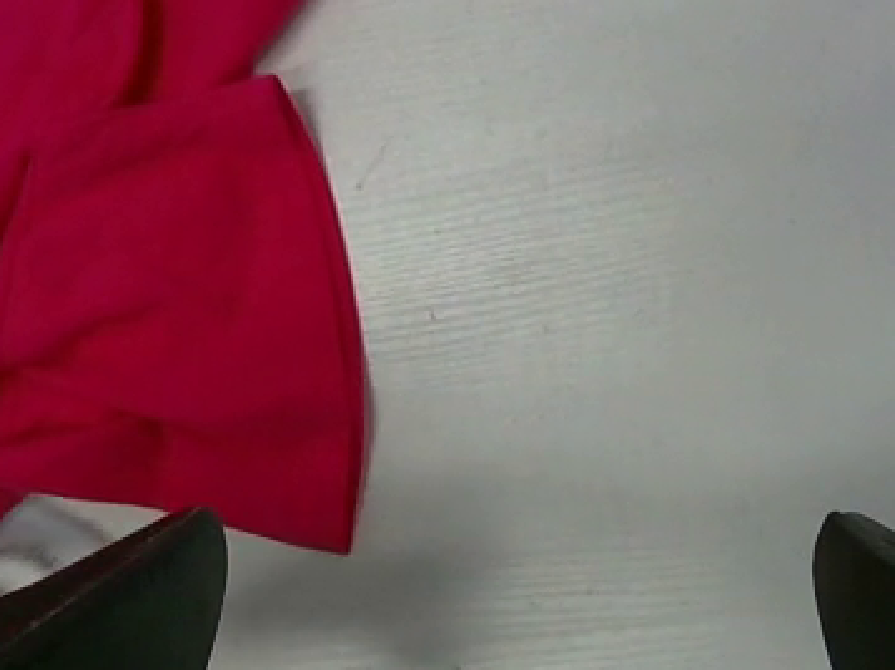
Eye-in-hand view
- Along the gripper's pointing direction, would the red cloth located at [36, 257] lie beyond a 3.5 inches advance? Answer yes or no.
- Yes.
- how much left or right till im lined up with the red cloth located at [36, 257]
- 19.1 centimeters left.
